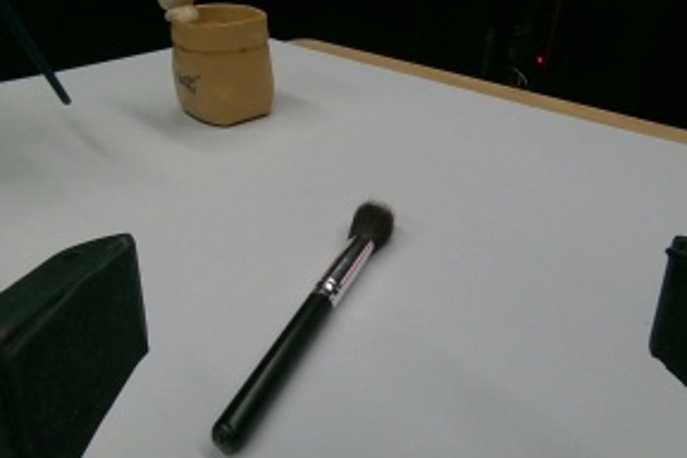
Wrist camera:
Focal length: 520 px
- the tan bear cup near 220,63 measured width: 8 cm.
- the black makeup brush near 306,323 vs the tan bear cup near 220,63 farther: The tan bear cup.
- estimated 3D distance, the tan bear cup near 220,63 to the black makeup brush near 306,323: 25 cm.
